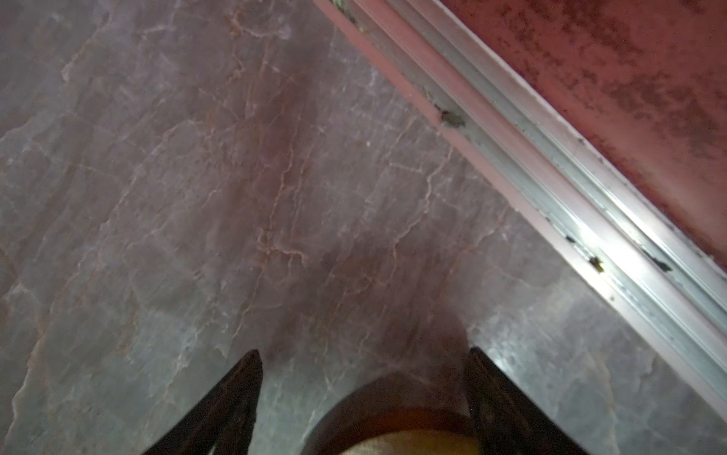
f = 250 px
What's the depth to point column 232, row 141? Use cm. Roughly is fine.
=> ~11 cm.
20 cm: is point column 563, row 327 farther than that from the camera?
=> No.
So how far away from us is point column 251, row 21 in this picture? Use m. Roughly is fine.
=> ~0.11 m.
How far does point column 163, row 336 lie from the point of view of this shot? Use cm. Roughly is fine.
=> ~11 cm.
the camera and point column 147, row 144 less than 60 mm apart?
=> No.
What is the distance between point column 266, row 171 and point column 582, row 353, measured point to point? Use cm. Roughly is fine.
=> ~14 cm.
